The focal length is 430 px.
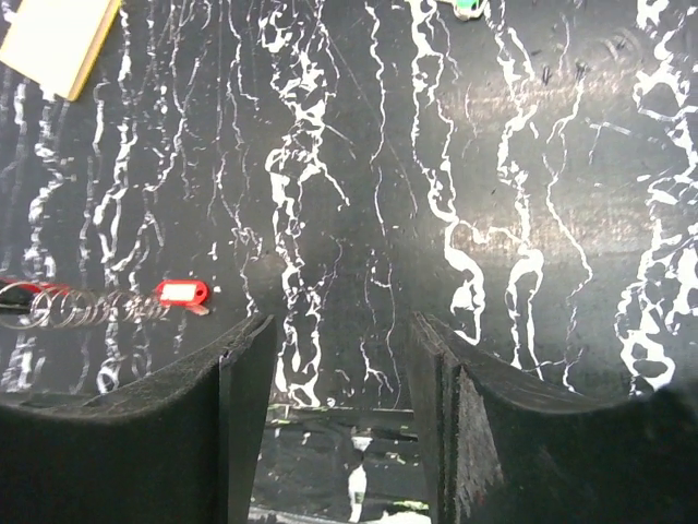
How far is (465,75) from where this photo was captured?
316 millimetres

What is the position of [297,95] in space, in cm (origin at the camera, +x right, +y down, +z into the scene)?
(-4.5, -14.7, 36.9)

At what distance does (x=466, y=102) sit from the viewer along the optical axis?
1.027 feet

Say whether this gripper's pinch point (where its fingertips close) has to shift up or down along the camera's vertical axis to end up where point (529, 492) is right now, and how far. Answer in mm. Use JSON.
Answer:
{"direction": "down", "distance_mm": 20}

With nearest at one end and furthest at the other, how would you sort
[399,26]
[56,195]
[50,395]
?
[399,26]
[50,395]
[56,195]

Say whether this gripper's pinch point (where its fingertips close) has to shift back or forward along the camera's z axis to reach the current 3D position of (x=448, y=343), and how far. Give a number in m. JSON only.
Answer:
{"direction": "back", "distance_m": 0.034}

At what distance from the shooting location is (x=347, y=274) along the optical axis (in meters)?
0.33

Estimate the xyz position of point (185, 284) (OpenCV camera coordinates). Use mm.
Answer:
(-144, 16, 376)

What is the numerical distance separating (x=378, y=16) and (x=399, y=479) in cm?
35.8

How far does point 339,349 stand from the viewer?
0.33 meters

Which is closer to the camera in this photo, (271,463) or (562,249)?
(562,249)

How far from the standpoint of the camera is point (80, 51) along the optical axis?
47.6 centimetres

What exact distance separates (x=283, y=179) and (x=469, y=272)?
173 mm

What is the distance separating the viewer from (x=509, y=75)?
0.995 feet

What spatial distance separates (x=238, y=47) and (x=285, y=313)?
10.03 inches

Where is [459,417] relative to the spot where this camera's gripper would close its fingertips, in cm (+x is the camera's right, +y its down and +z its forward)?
(3.5, 2.1, -4.4)

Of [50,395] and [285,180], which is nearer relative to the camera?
[285,180]

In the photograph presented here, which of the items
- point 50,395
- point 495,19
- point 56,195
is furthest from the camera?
point 56,195

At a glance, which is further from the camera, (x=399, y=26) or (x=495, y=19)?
(x=399, y=26)

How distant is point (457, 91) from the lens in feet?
1.04

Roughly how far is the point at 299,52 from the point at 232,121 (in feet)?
0.28

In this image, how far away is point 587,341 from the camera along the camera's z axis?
268 millimetres

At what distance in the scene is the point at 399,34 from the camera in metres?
0.34

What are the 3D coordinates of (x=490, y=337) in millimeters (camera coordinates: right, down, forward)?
(95, 48, 290)

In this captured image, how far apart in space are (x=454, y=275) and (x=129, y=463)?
26.8 cm

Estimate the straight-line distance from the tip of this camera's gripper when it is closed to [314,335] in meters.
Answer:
0.19

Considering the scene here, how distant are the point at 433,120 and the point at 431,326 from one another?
0.722ft
